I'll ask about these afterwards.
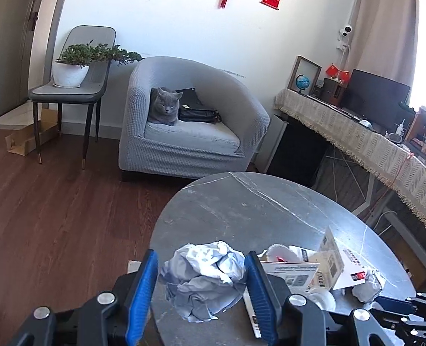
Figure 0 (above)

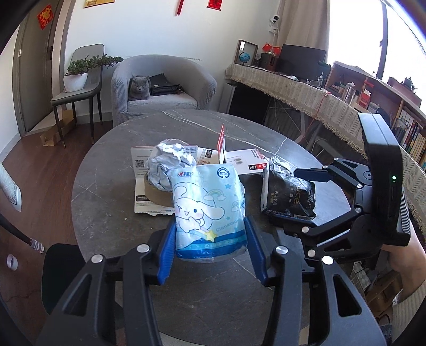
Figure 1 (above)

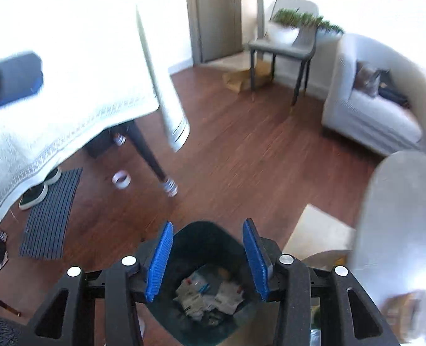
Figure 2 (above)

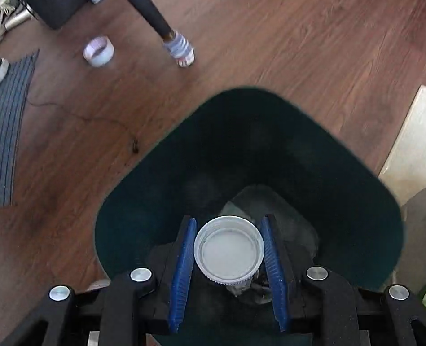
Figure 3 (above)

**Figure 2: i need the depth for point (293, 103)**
about 1.112 m

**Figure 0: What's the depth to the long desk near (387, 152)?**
about 0.810 m

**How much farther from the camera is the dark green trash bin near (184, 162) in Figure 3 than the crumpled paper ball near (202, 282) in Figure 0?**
0.197 m

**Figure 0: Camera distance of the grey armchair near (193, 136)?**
about 1.070 m

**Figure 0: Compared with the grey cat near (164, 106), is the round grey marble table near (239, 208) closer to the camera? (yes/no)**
yes

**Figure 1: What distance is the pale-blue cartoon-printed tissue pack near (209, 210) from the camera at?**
about 0.117 m

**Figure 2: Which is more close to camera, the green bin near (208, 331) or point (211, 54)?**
the green bin near (208, 331)

